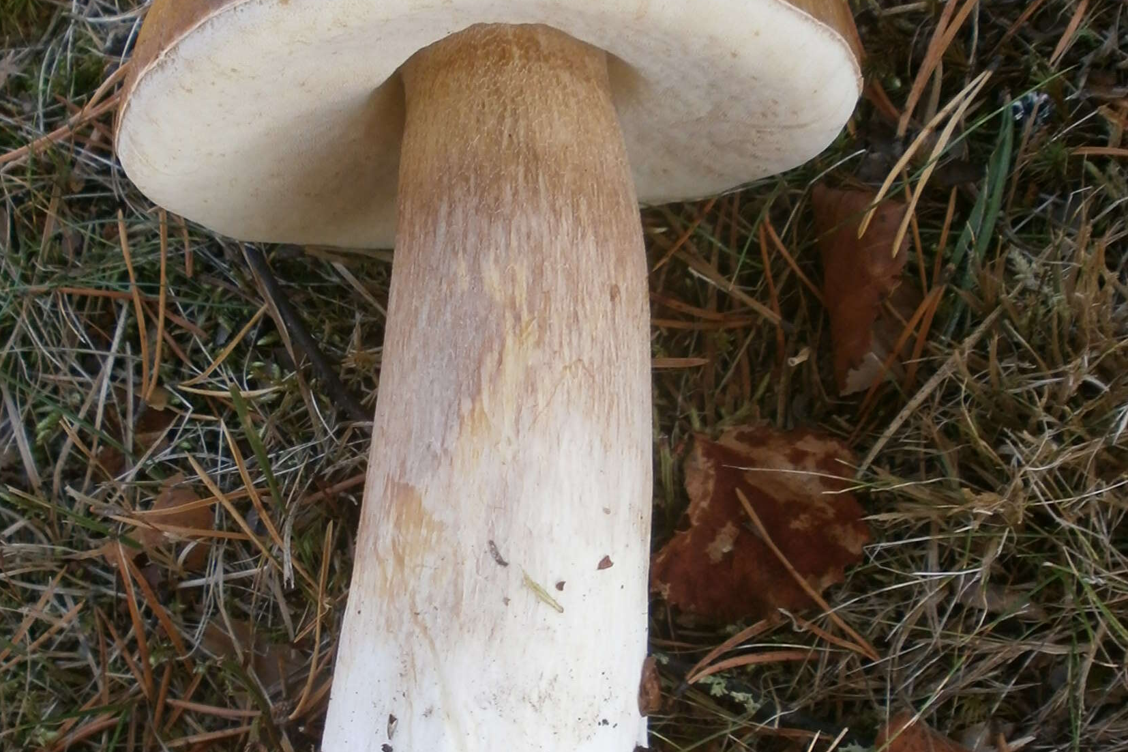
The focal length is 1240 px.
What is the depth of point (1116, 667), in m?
0.178
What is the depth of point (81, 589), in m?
0.215
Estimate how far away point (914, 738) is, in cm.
18.6
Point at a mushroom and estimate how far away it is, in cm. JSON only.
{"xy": [505, 384], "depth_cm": 16.5}
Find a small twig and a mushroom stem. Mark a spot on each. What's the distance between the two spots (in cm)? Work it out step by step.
Small twig: pixel (299, 335), depth ≈ 21.9 cm
Mushroom stem: pixel (487, 637), depth ≈ 16.1 cm
Difference across the image ≈ 5.6 cm
Depth difference = 21.9 − 16.1 = 5.8 cm
Total distance = √(difference across the image² + depth difference²) = √(5.6² + 5.8²) = 8.1 cm
